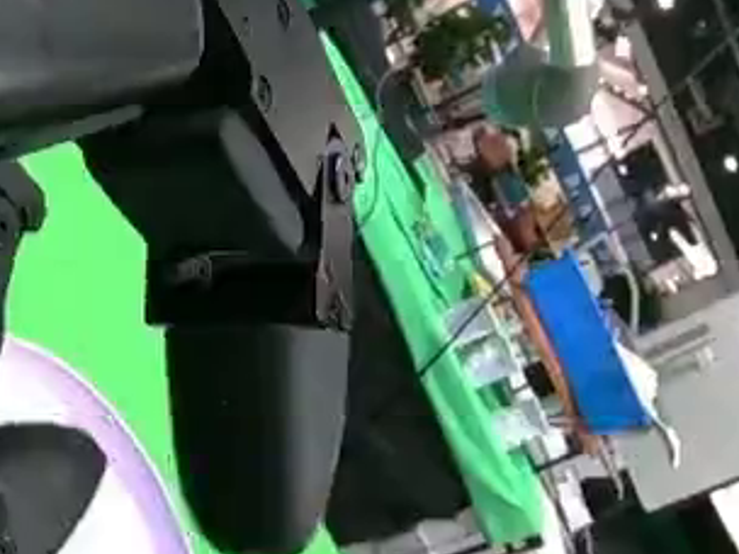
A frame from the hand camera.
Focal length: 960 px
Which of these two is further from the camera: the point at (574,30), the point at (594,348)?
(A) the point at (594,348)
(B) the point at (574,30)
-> B
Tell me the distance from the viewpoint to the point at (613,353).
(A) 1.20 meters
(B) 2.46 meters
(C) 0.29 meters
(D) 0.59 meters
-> A
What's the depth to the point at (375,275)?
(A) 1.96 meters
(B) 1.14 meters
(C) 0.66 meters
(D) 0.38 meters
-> B
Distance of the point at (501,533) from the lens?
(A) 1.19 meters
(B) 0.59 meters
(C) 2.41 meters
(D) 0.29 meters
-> A
